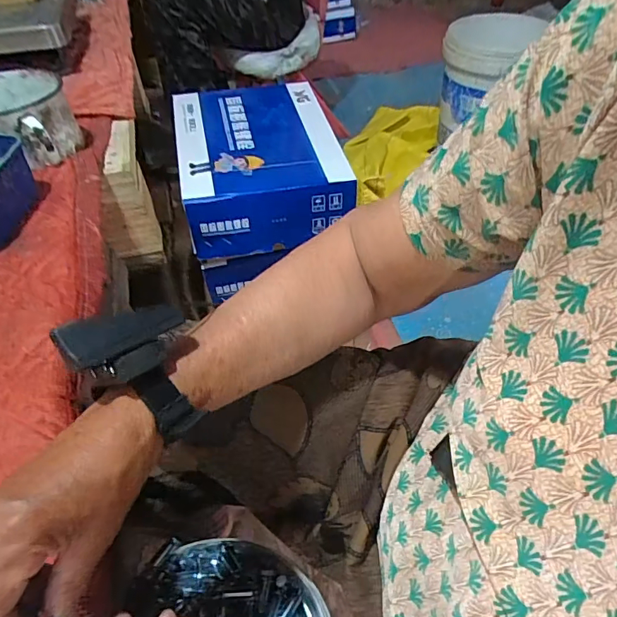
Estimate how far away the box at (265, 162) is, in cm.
90.5
